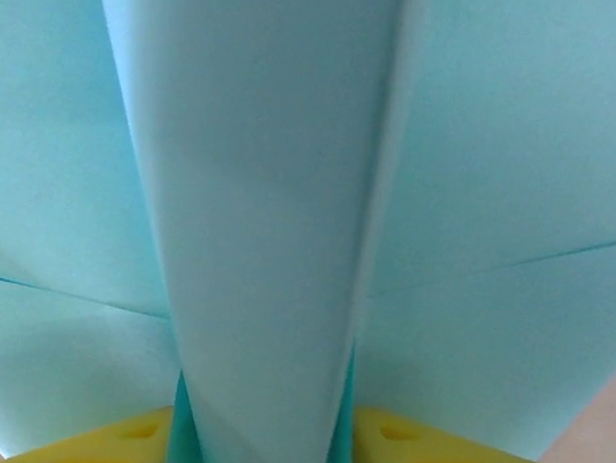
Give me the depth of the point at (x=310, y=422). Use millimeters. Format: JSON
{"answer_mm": 76}
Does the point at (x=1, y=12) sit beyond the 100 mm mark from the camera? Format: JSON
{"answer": false}
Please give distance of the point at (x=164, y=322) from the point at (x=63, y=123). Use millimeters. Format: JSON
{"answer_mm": 34}
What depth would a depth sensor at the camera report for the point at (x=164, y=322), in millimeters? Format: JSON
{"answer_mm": 83}
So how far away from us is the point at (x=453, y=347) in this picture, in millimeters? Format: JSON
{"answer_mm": 90}
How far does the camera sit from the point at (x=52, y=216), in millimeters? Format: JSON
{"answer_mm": 77}
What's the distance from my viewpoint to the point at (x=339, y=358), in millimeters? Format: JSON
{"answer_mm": 72}
